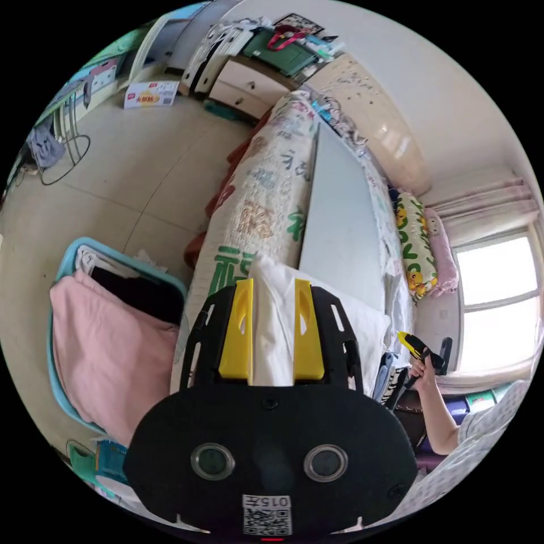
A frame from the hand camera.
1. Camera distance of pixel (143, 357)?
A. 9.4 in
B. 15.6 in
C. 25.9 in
A. 9.4 in
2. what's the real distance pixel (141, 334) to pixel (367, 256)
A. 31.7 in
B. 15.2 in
A. 31.7 in
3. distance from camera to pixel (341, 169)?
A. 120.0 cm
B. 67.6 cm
B. 67.6 cm
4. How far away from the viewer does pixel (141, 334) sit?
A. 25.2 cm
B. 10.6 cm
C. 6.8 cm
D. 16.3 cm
A. 25.2 cm
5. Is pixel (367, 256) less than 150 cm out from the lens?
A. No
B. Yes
B. Yes
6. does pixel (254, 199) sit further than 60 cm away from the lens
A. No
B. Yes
A. No
